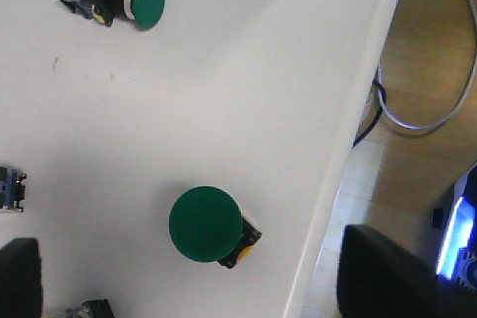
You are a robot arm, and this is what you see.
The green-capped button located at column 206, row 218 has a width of 3.7 cm.
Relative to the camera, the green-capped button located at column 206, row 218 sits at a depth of 24.3 cm.
